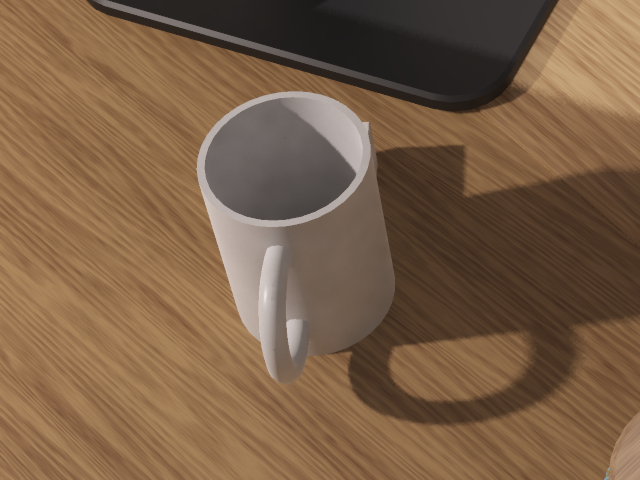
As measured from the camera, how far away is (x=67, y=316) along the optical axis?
2.493 feet

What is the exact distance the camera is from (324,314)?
70.9 centimetres

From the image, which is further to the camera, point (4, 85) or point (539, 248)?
point (4, 85)

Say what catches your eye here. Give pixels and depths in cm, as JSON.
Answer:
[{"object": "mug", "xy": [307, 253], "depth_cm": 67.8}]

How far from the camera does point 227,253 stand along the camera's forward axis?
69.8 cm

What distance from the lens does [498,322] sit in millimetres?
728

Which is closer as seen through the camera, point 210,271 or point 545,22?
point 210,271

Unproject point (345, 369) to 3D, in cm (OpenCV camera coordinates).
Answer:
(1.0, 5.1, 72.5)

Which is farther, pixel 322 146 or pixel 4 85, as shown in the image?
pixel 4 85

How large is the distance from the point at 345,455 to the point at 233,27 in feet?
0.746

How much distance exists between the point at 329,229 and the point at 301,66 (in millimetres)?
164

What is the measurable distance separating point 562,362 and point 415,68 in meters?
0.160

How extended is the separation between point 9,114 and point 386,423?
246 mm

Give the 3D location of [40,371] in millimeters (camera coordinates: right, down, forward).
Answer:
(-113, 53, 745)

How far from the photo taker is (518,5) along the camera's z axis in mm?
816

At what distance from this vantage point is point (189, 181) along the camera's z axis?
795 millimetres

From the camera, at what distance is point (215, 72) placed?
2.731 ft

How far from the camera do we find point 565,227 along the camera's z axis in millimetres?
752
